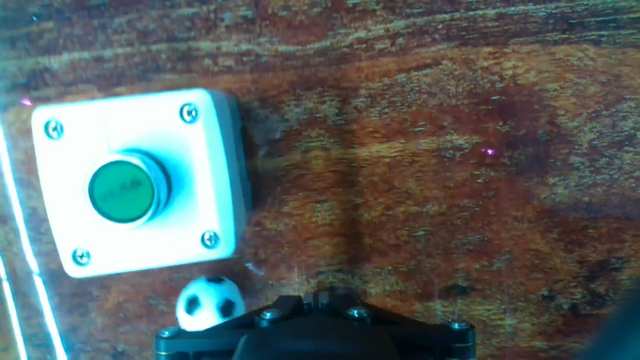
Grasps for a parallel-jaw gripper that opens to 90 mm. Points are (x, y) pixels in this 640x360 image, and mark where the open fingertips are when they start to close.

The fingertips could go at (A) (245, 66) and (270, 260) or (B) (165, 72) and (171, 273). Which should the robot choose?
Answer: B

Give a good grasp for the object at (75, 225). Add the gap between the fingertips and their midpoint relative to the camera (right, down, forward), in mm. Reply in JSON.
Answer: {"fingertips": [[123, 79], [160, 271]], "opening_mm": 87, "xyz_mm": [-79, 1, 200]}

